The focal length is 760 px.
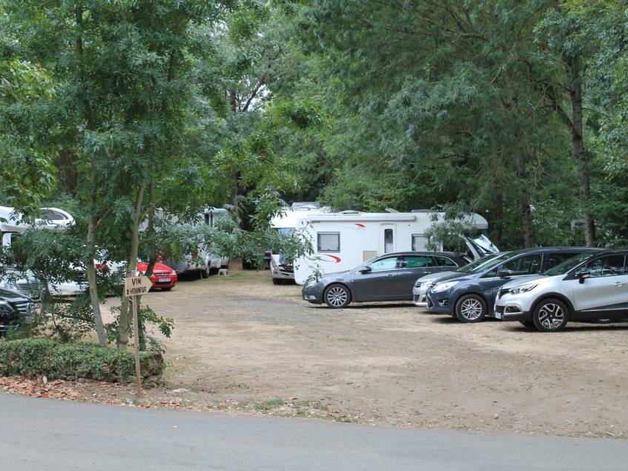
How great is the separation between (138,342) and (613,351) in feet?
26.0

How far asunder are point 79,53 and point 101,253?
2.65 m

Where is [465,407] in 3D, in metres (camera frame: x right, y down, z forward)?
(1.77, 2.01, 8.93)

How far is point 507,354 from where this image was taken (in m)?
12.5

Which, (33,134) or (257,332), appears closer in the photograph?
(33,134)

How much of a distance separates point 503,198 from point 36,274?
16286mm

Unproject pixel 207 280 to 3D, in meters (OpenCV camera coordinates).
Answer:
(-4.44, 1.85, 31.73)

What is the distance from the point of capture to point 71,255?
985cm

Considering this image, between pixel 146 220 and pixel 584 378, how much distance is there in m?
6.43

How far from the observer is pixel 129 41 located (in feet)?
29.8

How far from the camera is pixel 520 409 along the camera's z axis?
29.0 feet

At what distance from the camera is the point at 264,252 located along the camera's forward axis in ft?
32.9

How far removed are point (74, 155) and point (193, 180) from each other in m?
2.57

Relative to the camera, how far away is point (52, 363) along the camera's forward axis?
9243 mm

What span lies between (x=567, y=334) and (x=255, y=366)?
657 centimetres

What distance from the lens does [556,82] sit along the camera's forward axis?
68.8 ft

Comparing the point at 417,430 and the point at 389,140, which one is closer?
the point at 417,430

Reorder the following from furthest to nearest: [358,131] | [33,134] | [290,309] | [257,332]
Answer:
[358,131], [290,309], [257,332], [33,134]

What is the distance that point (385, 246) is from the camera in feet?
81.2

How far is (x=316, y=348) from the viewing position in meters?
13.2

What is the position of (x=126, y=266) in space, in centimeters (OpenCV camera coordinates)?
(-259, 43, 1052)

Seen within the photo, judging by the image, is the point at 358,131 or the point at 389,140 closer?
the point at 389,140

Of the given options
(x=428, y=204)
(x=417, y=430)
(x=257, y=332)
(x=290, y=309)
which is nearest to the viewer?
(x=417, y=430)
